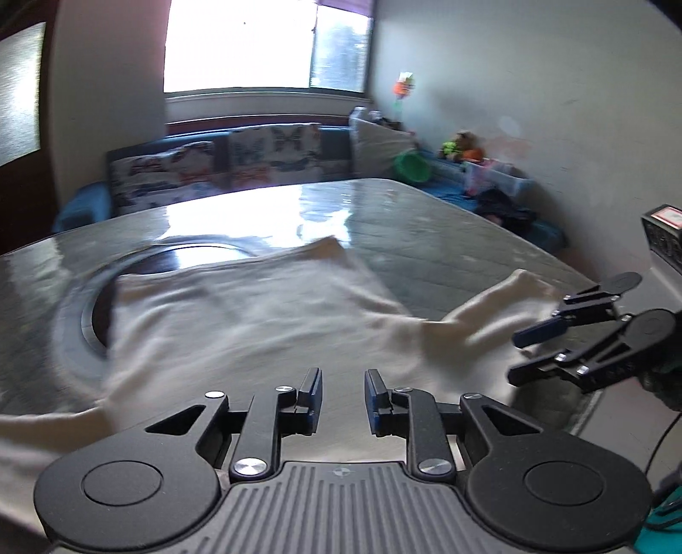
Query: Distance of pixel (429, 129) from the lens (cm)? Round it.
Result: 241 cm.
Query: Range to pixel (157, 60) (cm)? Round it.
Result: 123 cm.
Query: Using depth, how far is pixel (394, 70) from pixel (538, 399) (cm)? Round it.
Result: 321 cm.
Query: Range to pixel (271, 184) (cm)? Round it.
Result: 178 cm.
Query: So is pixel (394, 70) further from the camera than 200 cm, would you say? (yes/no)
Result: Yes.
